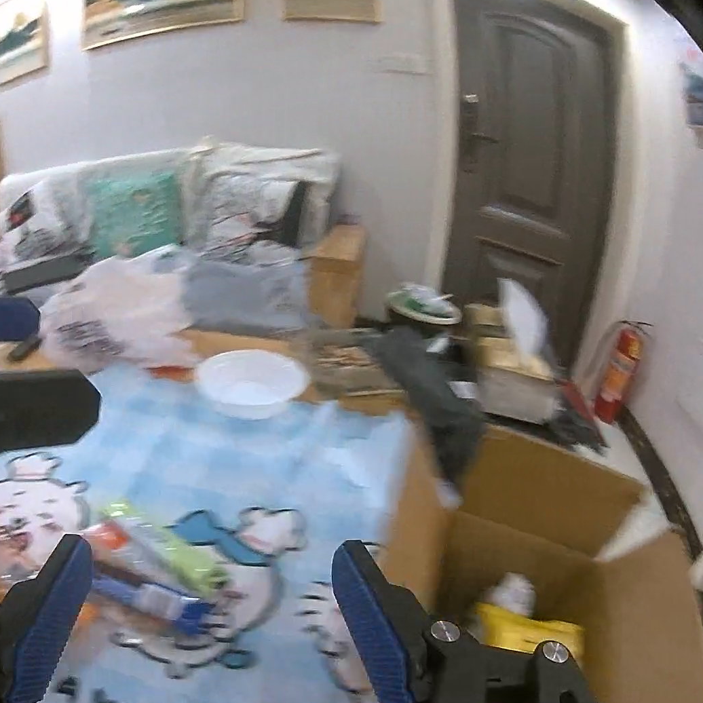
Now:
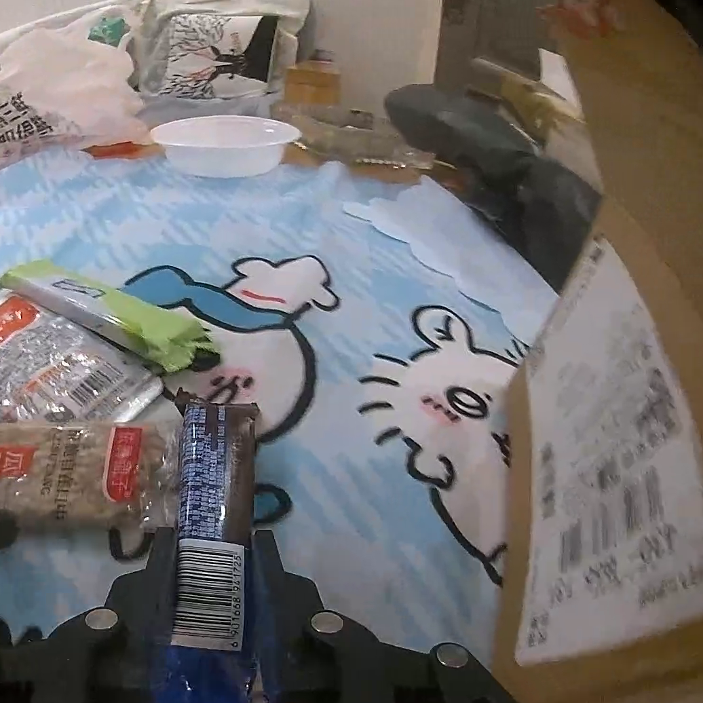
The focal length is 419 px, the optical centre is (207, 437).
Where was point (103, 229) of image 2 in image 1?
[162, 466]
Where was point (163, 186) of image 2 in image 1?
[203, 423]
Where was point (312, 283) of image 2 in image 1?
[292, 531]
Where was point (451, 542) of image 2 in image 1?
[334, 683]
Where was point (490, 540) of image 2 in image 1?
[361, 684]
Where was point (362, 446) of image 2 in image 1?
[295, 633]
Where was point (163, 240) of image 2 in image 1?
[202, 484]
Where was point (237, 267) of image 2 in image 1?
[246, 514]
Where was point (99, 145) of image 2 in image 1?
[156, 366]
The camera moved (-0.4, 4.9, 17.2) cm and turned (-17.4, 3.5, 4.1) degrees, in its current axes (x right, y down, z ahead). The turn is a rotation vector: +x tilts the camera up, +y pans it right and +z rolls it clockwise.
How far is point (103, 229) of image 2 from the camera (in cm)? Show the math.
Same point in image 1: (162, 466)
Lens distortion: too large to triangulate
Depth ≈ 26.4 cm
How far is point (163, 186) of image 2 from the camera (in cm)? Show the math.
Same point in image 1: (203, 423)
Lens distortion: too large to triangulate
Depth ≈ 30.8 cm
